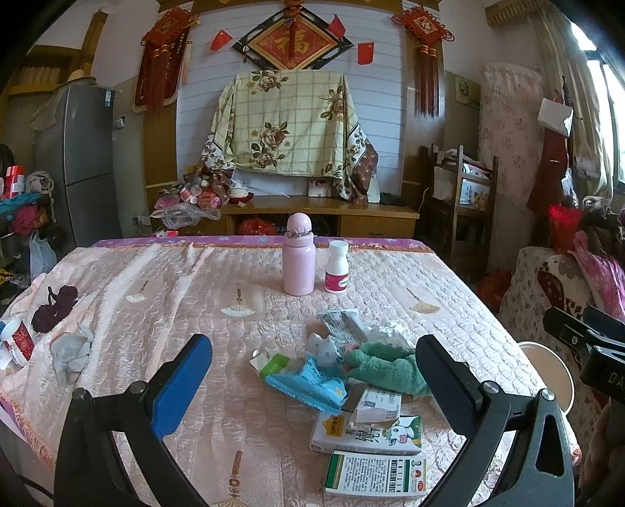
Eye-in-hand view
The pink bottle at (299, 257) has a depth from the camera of 0.462 m.
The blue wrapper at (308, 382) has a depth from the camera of 0.228 m.
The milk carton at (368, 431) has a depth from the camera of 0.200 m.
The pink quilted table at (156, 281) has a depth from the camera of 0.518 m.
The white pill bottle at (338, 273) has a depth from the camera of 0.493 m.
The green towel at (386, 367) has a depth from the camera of 0.253 m.
